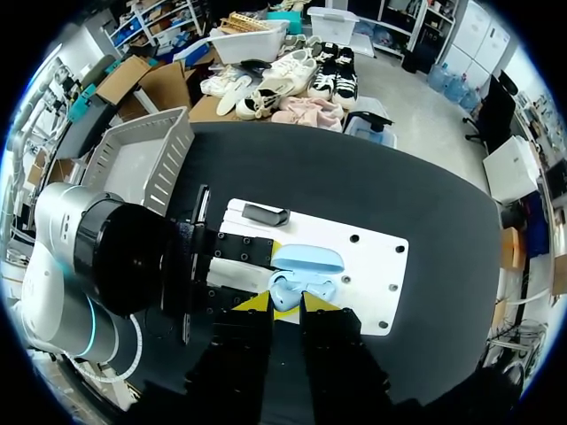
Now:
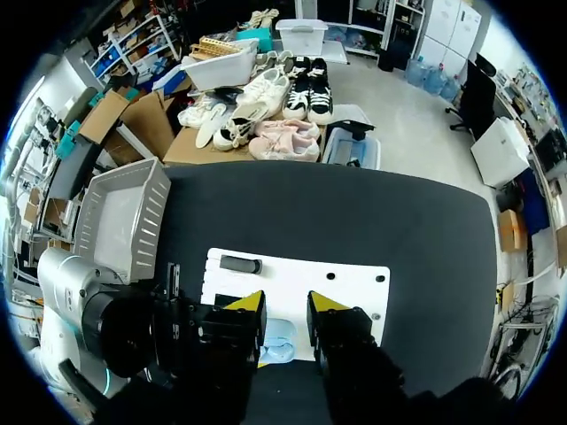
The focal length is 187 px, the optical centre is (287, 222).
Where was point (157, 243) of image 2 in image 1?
[171, 193]
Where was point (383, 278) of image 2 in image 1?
[402, 249]
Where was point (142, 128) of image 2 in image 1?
[159, 96]
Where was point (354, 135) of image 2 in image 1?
[373, 126]
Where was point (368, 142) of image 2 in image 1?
[385, 135]
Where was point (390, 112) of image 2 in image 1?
[408, 111]
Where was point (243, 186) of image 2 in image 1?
[271, 144]
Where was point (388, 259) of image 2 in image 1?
[407, 234]
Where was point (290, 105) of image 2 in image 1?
[316, 86]
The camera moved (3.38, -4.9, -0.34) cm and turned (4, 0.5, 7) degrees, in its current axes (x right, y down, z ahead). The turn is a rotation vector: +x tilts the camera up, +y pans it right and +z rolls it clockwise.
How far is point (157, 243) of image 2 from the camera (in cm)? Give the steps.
In image 1: (171, 193)
Lens distortion: too large to triangulate
Depth by eye ≈ 31.1 cm
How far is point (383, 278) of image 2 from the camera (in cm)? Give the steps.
In image 1: (402, 249)
Lens distortion: too large to triangulate
Depth by eye ≈ 25.1 cm
